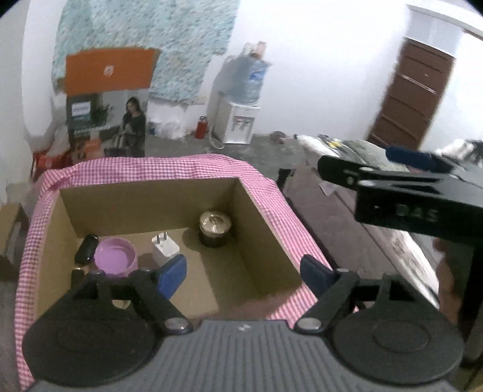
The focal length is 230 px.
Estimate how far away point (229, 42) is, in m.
1.46
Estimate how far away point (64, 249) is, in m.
0.25
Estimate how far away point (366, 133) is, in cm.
275.0
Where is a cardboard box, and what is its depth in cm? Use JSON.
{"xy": [252, 267], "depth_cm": 36.1}
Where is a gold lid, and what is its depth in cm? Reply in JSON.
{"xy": [215, 223], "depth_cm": 38.8}
